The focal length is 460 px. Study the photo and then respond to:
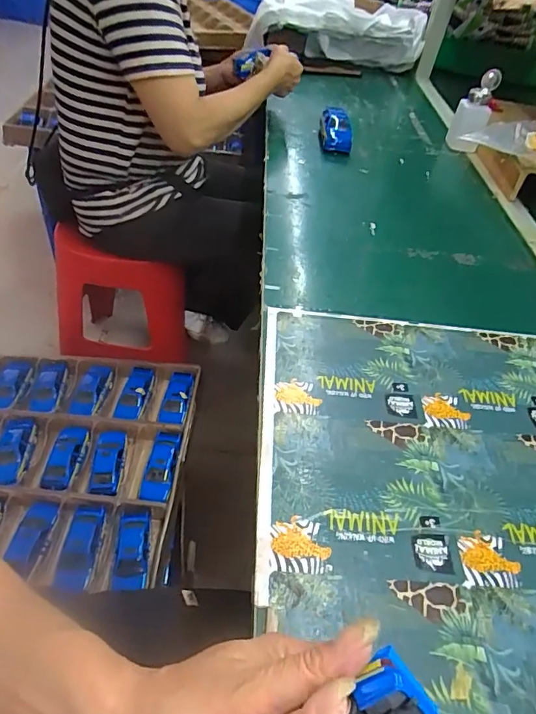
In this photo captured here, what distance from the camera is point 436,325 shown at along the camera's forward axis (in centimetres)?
53.7

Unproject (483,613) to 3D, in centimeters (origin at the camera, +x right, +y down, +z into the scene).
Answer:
(15.1, 18.0, 32.5)

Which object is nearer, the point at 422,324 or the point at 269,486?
the point at 269,486

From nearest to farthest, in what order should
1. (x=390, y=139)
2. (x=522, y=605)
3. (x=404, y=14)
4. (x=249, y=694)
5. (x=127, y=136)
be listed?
(x=249, y=694) → (x=522, y=605) → (x=127, y=136) → (x=390, y=139) → (x=404, y=14)

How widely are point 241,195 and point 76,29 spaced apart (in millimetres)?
398

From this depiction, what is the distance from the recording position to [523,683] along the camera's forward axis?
0.298 meters

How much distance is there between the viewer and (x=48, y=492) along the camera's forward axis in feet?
2.379

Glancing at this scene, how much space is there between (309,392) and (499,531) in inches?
7.66

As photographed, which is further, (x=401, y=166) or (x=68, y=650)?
(x=401, y=166)

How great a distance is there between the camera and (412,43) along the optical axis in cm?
115.6

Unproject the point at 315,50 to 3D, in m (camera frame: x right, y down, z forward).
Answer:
(0.130, -0.832, 1.257)

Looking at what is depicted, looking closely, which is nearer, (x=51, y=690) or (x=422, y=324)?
(x=51, y=690)

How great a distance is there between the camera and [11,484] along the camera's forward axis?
0.743 m

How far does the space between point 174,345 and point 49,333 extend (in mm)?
576

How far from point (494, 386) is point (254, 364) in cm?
92.8

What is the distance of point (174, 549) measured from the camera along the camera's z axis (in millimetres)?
742

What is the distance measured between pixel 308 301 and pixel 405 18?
46.51 inches

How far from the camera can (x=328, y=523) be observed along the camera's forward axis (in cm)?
35.9

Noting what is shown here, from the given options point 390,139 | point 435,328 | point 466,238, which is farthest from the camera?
point 390,139

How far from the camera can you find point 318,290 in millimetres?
560

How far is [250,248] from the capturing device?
1.006 m

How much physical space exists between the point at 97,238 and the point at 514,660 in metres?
0.937

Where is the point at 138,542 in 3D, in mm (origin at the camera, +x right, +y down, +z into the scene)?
(-193, 276, 692)
